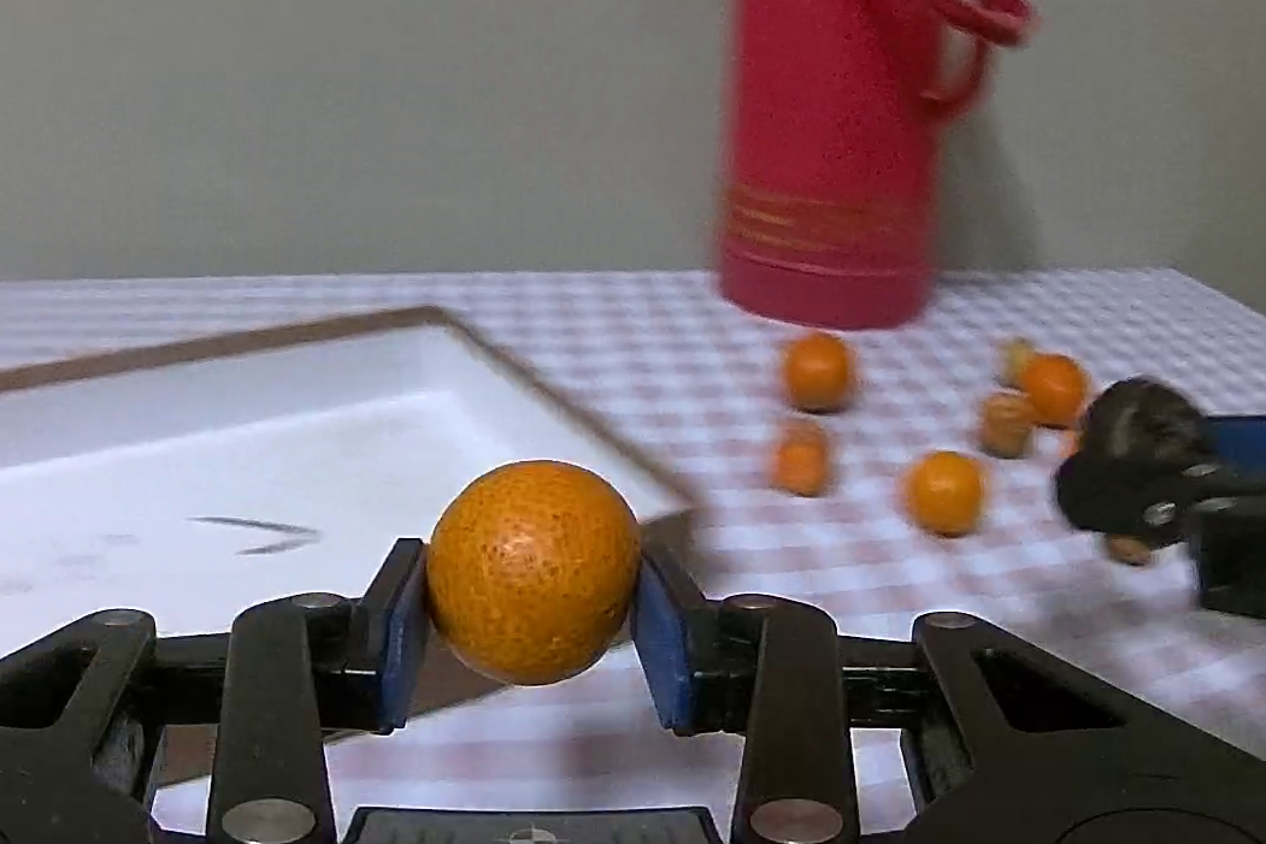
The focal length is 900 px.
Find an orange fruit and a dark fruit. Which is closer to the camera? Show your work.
Orange fruit: at (535, 571), depth ≈ 13.3 cm
Dark fruit: at (1137, 430), depth ≈ 19.4 cm
Depths: 13.3 < 19.4
Answer: orange fruit
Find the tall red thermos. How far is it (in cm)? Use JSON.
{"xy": [836, 45], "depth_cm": 48.3}
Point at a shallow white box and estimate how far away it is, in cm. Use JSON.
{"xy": [53, 466], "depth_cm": 35.2}
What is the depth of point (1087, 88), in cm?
64.4
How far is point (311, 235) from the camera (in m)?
0.655
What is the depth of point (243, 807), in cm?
6.3
